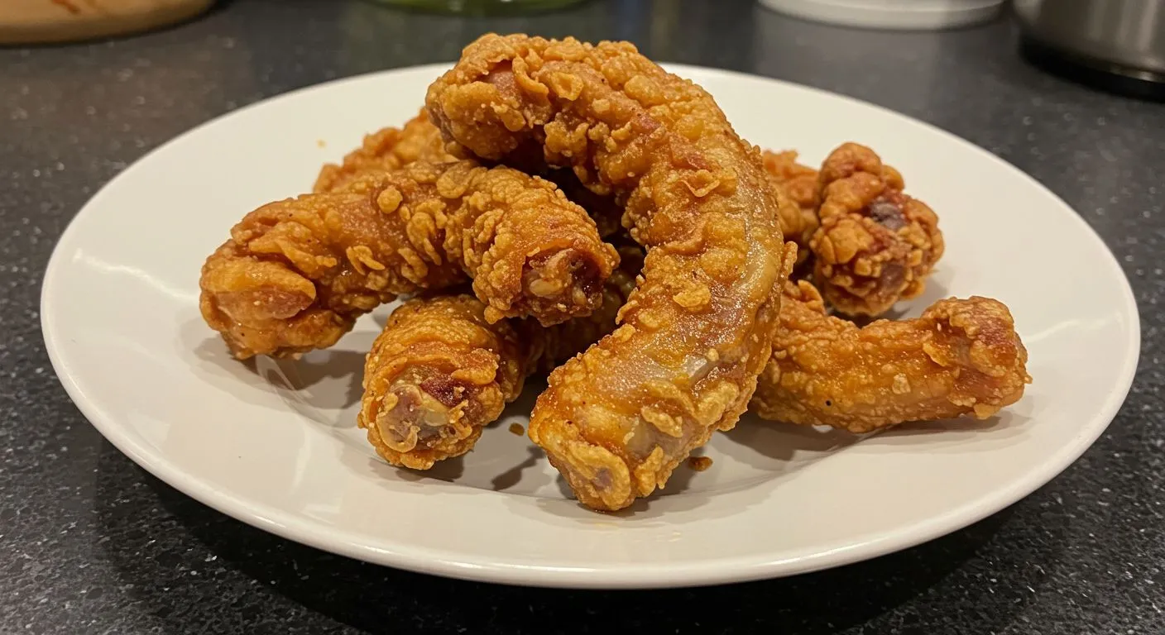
The white ceramic plate sits 0.295 meters from the camera.
The distance between the lens and the pile of fried chicken is 0.276 meters.
The camera sees the point at (177, 308) at a depth of 0.319 meters.
Judging by eye, the point at (1044, 337) is 0.310 meters from the camera.
